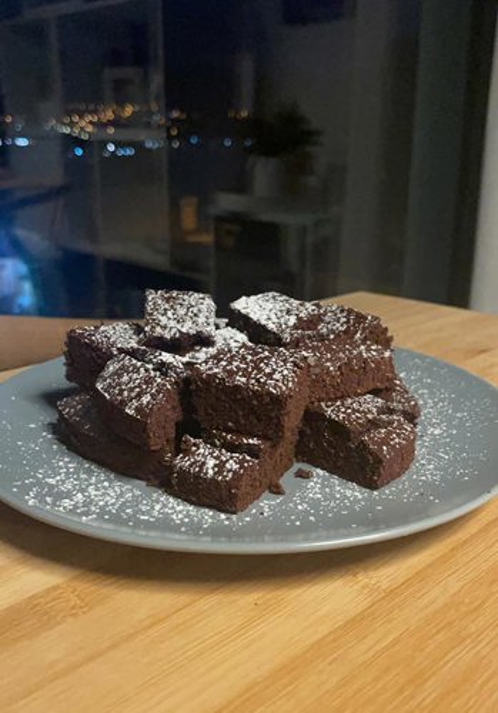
[INFO] Euclidean point (375,441)–the chocolate brownie seen at (250,391): 2.5 inches
[INFO] depth of point (46,455): 21.4 inches
[INFO] measured distance the stack of brownies seen at (239,397) to point (46,455): 3.8 inches
[INFO] point (174,512) depth estimate: 19.5 inches
[INFO] depth to the stack of brownies seen at (239,397): 20.9 inches
